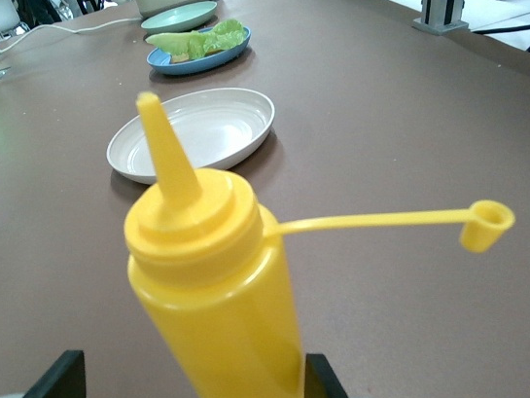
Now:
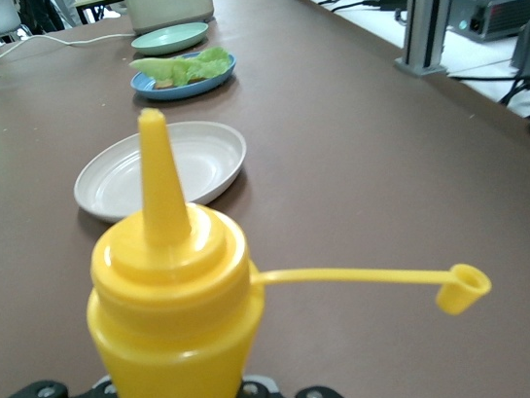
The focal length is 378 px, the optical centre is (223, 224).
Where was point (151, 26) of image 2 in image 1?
[158, 8]
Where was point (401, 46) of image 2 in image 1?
[418, 8]
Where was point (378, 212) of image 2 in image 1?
[414, 158]
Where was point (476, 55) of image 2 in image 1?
[497, 11]
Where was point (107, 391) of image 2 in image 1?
on the gripper
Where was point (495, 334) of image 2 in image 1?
out of view
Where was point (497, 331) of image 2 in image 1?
out of view
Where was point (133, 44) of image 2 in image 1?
[143, 25]
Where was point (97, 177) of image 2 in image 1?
[127, 146]
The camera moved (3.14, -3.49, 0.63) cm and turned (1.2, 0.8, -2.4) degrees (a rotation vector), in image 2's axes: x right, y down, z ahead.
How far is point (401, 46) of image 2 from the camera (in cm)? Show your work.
In image 1: (418, 8)
Lens distortion: small
Corrected for the turn = (418, 8) rotated by (-1.2, -0.8, 2.4) degrees = (418, 28)
Parallax in y = 28 − 46 = -18 px
Pixels from centre = 28 − 224 = -196 px
Depth = (focal length × move down − pixels from centre × move ahead) ÷ parallax = (378 × (-3.49) − (-196) × 0.63) ÷ (-18) = (-1319.22 − (-123.48)) ÷ (-18) = -1195.74 ÷ (-18) = 66.4 cm
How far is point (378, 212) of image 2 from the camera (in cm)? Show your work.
In image 1: (414, 158)
Lens distortion: small
Corrected for the turn = (414, 158) rotated by (-1.2, -0.8, 2.4) degrees = (409, 174)
Parallax in y = 174 − 212 = -38 px
Pixels from centre = 174 − 224 = -50 px
Depth = (focal length × move down − pixels from centre × move ahead) ÷ parallax = (378 × (-3.49) − (-50) × 0.63) ÷ (-38) = (-1319.22 − (-31.5)) ÷ (-38) = -1287.72 ÷ (-38) = 33.9 cm
